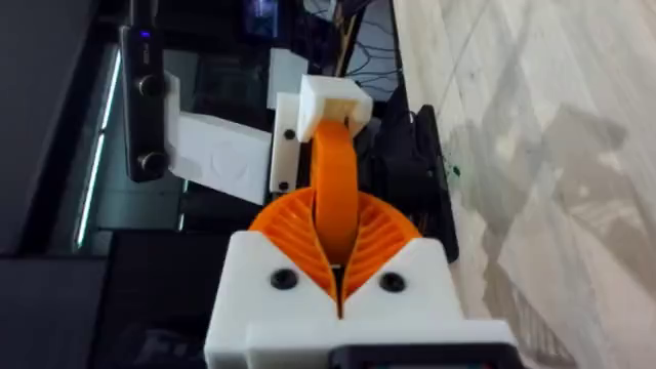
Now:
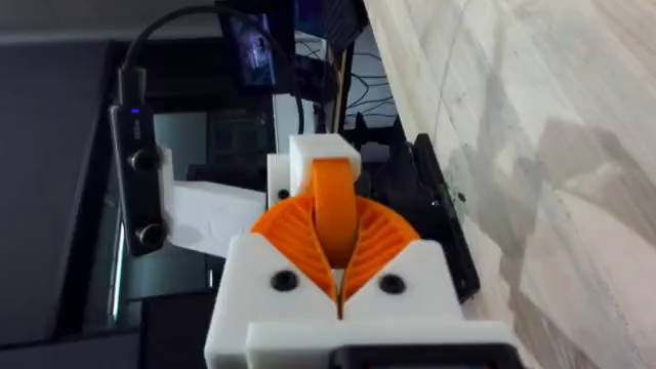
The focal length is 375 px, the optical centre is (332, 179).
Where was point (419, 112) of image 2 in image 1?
[428, 83]
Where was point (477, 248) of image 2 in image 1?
[462, 221]
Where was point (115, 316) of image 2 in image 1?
[80, 243]
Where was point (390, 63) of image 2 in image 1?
[404, 30]
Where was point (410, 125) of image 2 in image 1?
[416, 95]
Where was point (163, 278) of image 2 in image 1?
[134, 212]
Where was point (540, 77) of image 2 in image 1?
[563, 61]
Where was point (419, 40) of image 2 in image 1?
[442, 10]
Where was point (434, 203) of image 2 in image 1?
[428, 173]
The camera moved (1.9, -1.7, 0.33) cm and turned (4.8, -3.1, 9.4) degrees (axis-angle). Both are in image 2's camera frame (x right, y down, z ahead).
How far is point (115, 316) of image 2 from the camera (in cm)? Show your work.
Match in image 1: (80, 243)
Lens distortion: small
With the camera's turn undone = (80, 243) rotated by (-4.8, 3.1, -9.4) degrees = (119, 312)
Parallax in x = 119 - 115 = 4 px, too small to triangulate
Estimated depth ≈ 186.1 cm
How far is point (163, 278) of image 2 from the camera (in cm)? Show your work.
Match in image 1: (134, 212)
Lens distortion: small
With the camera's turn undone = (134, 212) rotated by (-4.8, 3.1, -9.4) degrees = (167, 273)
Parallax in y = 273 - 278 = -5 px, too small to triangulate
Estimated depth ≈ 194.8 cm
